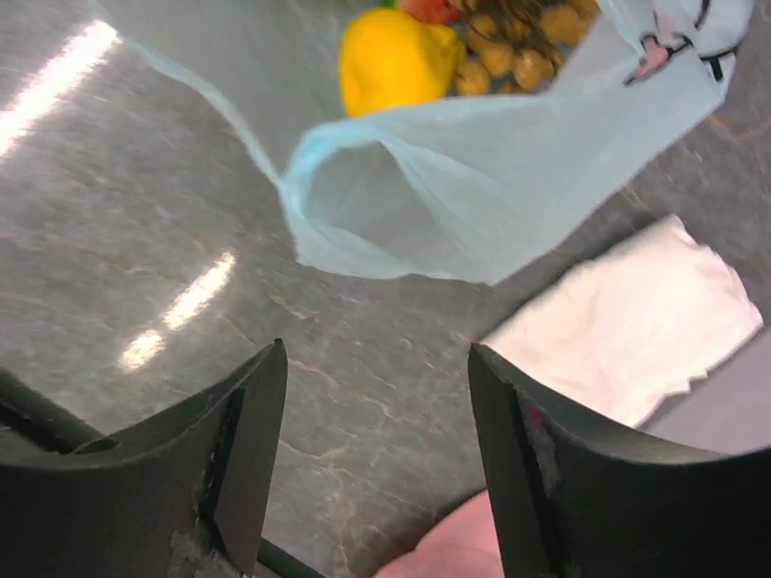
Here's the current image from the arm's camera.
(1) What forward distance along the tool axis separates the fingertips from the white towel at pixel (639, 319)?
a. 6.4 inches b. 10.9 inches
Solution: a
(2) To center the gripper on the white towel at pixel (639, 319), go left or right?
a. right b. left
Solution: a
